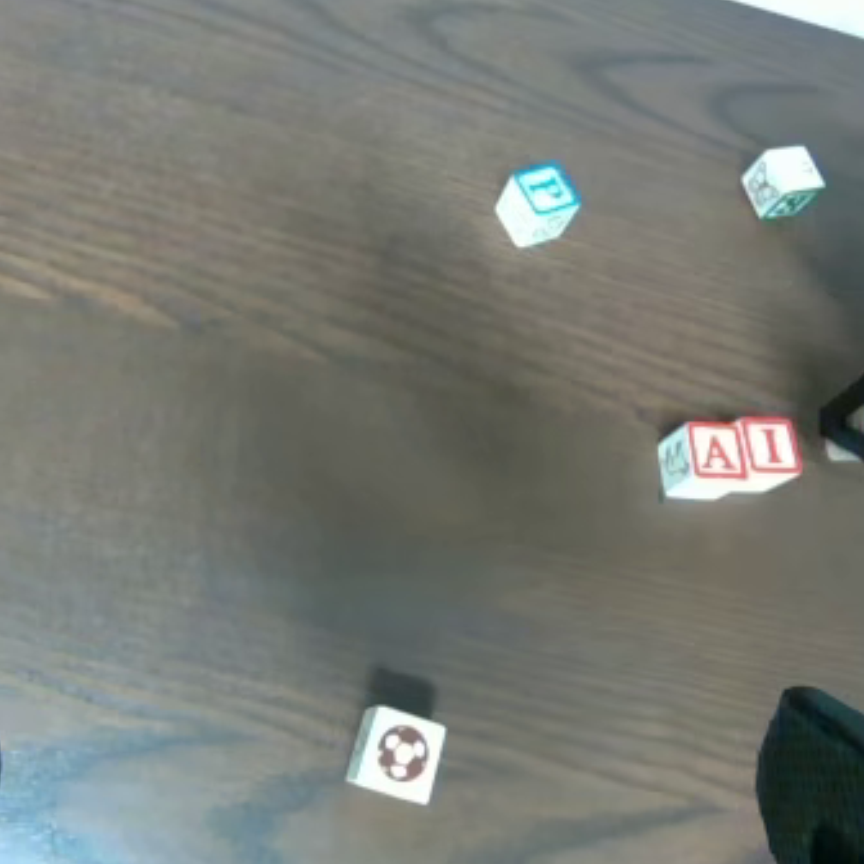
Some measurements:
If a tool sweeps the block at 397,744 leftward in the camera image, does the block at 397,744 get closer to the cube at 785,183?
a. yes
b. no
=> b
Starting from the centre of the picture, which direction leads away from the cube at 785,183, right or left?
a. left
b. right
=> a
